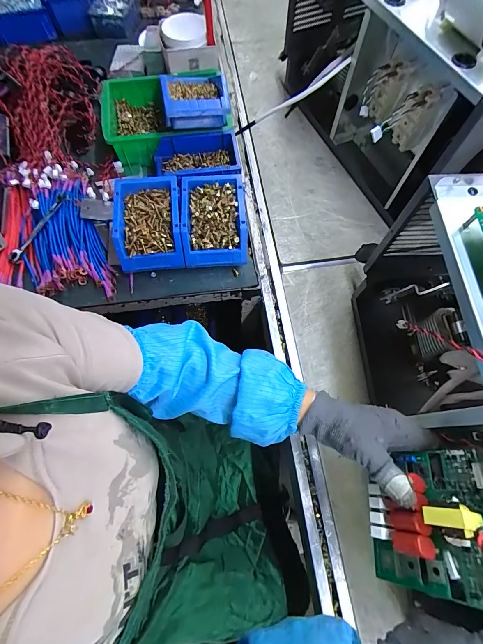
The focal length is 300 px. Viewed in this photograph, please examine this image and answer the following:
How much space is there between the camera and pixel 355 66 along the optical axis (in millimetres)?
536

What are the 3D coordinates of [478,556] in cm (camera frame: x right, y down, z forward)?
(19.4, 19.1, 24.7)

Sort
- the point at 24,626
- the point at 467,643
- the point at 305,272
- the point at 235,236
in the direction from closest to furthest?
the point at 24,626, the point at 467,643, the point at 235,236, the point at 305,272

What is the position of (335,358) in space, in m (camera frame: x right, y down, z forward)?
(0.158, 0.061, 0.508)

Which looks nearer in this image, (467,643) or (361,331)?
(467,643)

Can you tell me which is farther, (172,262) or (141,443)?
(172,262)

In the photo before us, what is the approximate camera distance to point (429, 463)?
306 mm

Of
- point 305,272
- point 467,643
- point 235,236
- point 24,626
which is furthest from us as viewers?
point 305,272

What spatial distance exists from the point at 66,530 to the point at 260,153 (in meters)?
0.706

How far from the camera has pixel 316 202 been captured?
621 millimetres

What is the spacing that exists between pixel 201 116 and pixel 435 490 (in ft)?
2.052

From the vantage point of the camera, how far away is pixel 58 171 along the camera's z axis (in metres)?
0.572

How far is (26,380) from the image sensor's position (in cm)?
20.6

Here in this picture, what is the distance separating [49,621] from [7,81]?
86.5 centimetres

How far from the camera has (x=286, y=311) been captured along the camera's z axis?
0.536 m

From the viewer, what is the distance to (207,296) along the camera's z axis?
1.754ft

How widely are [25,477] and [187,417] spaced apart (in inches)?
14.05

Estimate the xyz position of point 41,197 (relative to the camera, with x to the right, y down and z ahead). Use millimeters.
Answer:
(-370, -231, 560)

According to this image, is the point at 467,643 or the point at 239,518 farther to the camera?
the point at 239,518

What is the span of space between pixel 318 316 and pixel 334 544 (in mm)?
337

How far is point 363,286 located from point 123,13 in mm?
877

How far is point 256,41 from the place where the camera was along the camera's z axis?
77.9 cm

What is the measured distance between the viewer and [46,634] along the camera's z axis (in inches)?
7.10
